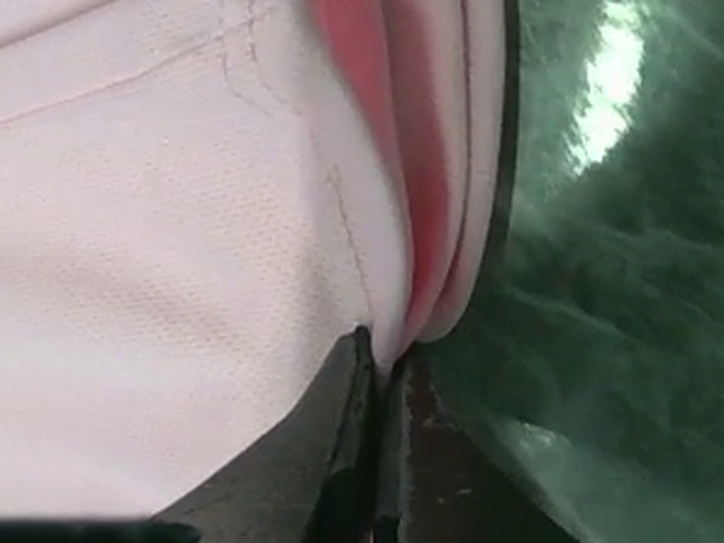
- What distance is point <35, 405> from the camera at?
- 19.0 centimetres.
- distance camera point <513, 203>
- 13.6 centimetres.
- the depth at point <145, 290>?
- 16.8 centimetres.
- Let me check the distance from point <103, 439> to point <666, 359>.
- 10.8 centimetres.
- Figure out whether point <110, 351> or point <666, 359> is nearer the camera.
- Point <666, 359>.
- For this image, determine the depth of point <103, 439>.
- 18.6 centimetres.
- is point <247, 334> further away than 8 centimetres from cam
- Yes.
